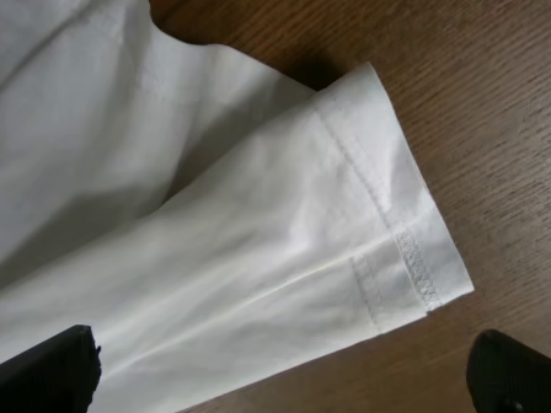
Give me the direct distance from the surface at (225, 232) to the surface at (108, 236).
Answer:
roughly 5.2 centimetres
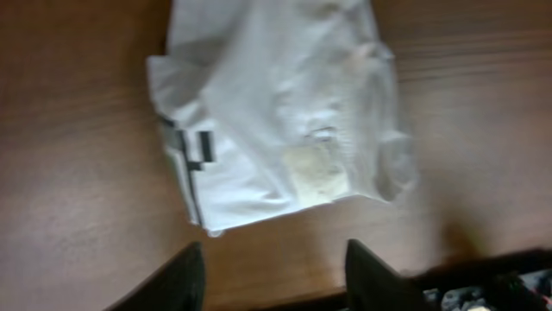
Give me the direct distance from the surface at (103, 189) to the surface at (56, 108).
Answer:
roughly 8.3 centimetres
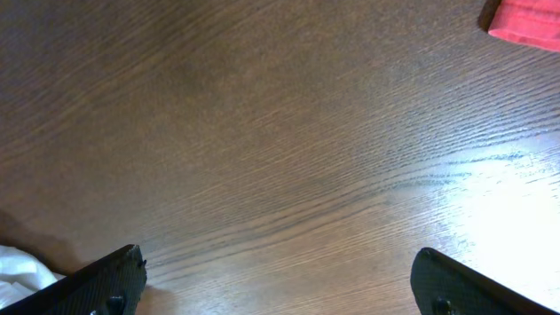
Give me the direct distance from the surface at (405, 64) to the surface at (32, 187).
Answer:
roughly 34.3 centimetres
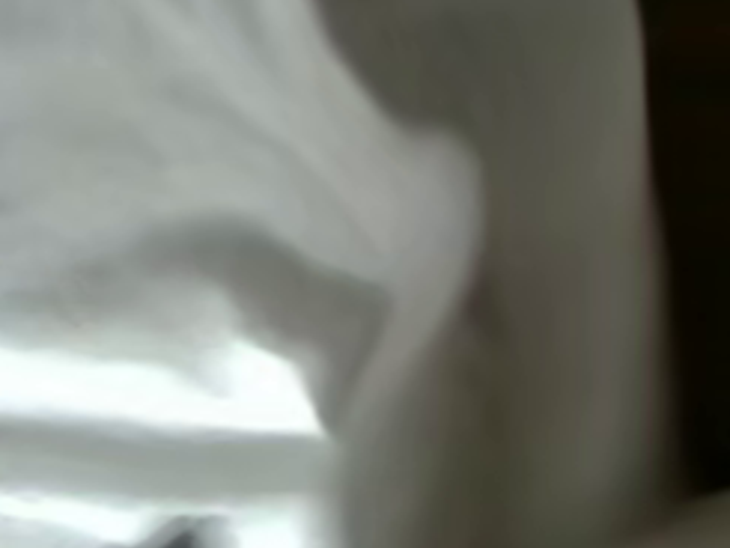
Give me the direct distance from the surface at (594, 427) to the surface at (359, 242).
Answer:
roughly 3.0 centimetres
